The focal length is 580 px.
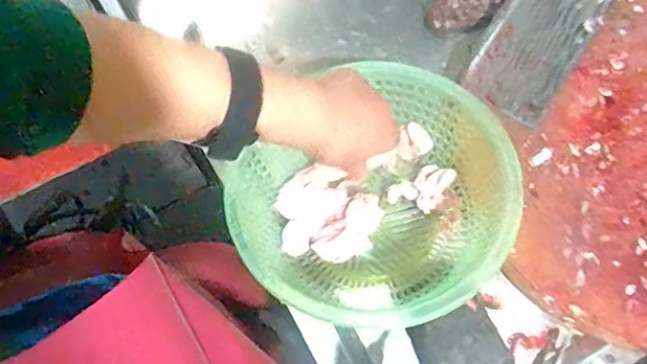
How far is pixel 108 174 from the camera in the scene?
47.9 centimetres

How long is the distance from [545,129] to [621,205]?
0.10m

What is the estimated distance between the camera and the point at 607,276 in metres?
0.55

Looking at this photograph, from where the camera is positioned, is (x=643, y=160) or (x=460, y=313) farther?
(x=643, y=160)

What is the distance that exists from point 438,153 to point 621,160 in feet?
0.61

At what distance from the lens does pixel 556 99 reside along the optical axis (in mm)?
594

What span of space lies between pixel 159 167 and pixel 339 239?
179 mm

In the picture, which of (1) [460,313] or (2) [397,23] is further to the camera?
(2) [397,23]

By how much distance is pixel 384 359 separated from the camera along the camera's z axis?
0.58 metres

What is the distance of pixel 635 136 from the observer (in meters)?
0.59

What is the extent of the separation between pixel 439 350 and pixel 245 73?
31.1cm

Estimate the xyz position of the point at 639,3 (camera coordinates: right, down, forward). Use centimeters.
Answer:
(34.7, -19.6, 63.2)

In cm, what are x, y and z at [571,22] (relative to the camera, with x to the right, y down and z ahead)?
(26.3, -16.8, 60.9)

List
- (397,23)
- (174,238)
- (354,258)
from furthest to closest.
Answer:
(397,23) → (354,258) → (174,238)

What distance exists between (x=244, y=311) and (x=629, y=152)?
41.5 centimetres

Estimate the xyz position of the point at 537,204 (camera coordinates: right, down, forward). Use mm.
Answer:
(211, 22, 567)

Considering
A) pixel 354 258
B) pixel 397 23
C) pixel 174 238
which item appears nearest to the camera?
pixel 174 238

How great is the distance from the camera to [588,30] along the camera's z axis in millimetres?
612

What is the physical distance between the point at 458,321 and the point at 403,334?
0.09 metres

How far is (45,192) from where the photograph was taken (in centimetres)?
45.2

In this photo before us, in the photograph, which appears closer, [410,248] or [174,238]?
[174,238]

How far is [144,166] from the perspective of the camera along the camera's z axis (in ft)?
1.61

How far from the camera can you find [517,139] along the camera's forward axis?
0.58 m
